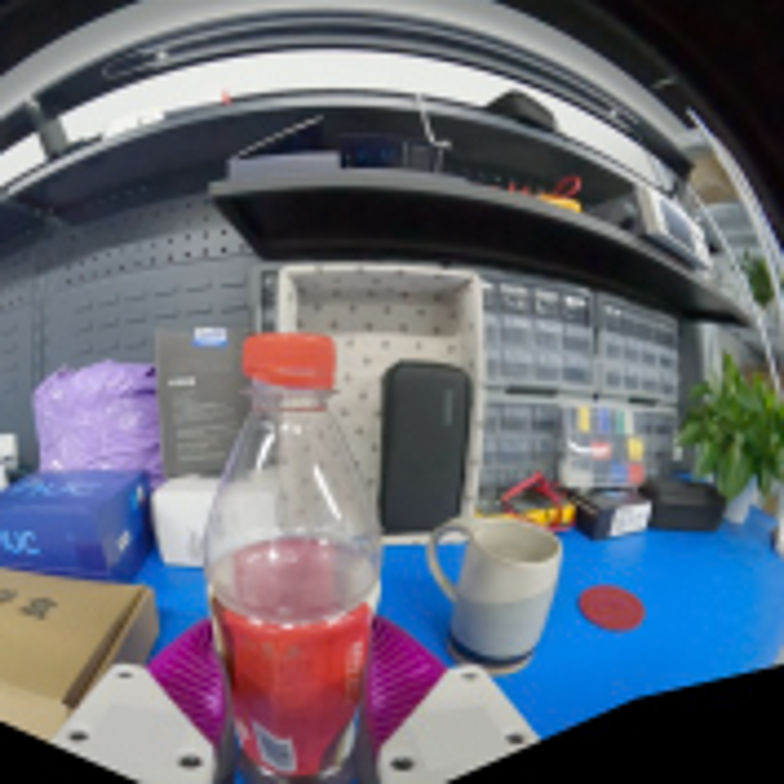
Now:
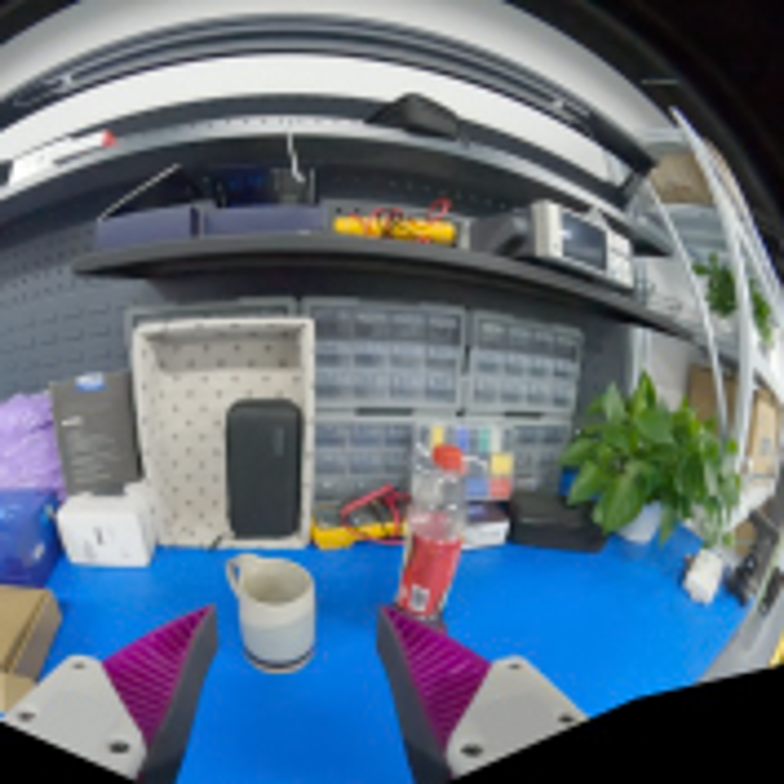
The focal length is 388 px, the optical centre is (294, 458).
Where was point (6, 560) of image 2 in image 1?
[76, 547]
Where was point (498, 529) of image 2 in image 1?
[642, 512]
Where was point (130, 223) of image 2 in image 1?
[268, 163]
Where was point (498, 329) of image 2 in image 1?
[617, 312]
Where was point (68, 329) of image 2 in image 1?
[161, 307]
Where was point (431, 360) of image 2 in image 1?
[568, 340]
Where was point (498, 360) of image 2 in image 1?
[619, 344]
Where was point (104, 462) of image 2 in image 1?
[218, 437]
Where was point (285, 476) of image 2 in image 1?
[452, 450]
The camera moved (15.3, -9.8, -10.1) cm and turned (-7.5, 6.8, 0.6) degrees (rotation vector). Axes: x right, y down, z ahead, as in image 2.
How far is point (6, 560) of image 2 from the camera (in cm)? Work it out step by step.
Match in image 1: (76, 547)
Lens distortion: too large to triangulate
Depth by eye ≈ 42.3 cm
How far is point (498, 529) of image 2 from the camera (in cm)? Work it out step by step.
Match in image 1: (642, 512)
Lens distortion: too large to triangulate
Depth by eye ≈ 56.8 cm
